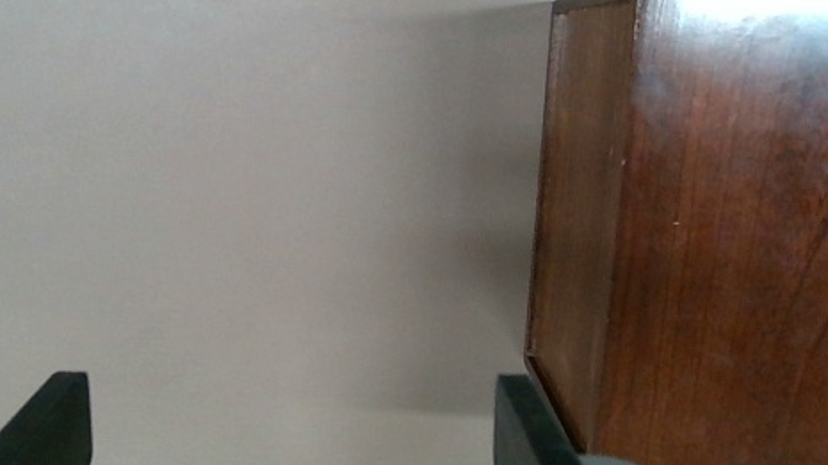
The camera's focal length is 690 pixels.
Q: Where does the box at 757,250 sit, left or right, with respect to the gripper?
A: The answer is right.
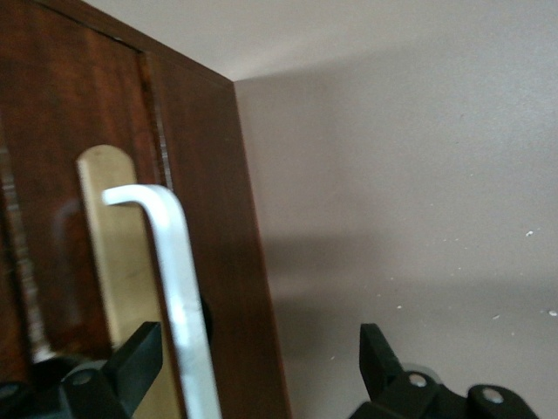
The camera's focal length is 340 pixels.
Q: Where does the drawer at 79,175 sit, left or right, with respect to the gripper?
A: The answer is left.
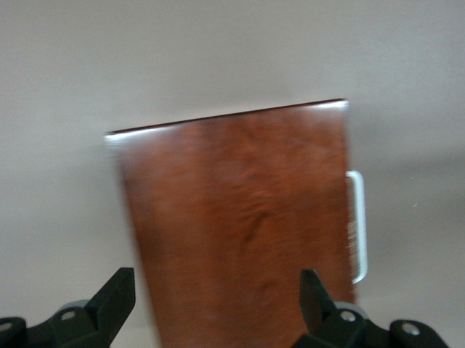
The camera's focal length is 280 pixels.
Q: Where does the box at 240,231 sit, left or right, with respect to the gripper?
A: The answer is right.
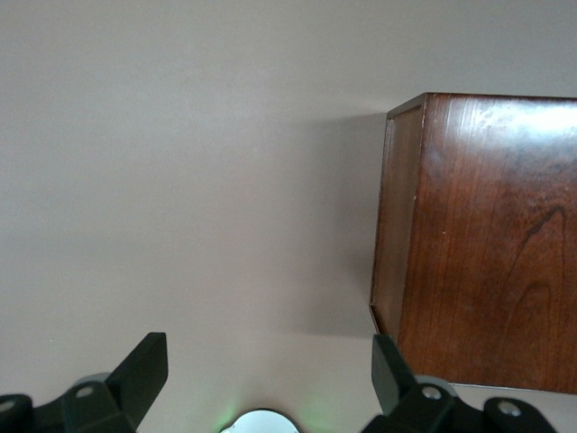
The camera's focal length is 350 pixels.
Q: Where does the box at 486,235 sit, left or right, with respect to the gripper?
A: The answer is right.
